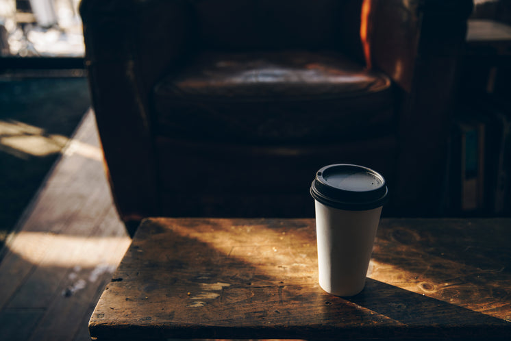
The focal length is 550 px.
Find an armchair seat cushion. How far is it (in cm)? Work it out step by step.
Location: (272, 98)
Endpoints: (153, 98), (392, 98)
Size in pixels = 392 − 153 = 239 px
Physical size ≈ 53.6 cm
Distance from the camera = focal length × physical size ÷ size in pixels = 550 × 53.6 ÷ 239 = 123.3 cm
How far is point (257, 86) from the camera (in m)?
1.229
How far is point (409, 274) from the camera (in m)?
0.735
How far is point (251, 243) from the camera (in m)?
0.808
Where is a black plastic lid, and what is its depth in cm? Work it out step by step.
Location: (349, 187)
Endpoints: (312, 183), (388, 191)
Size in pixels = √((388 − 312)² + (191 − 183)²) = 76 px
Physical size ≈ 9.0 cm
Distance from the camera = focal length × physical size ÷ size in pixels = 550 × 9.0 ÷ 76 = 65.1 cm
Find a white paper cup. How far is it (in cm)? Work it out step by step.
Location: (346, 224)
Endpoints: (340, 295), (351, 165)
Size in pixels = √((351 − 340)² + (295 − 165)²) = 130 px
Physical size ≈ 15.9 cm
Distance from the camera = focal length × physical size ÷ size in pixels = 550 × 15.9 ÷ 130 = 67.3 cm
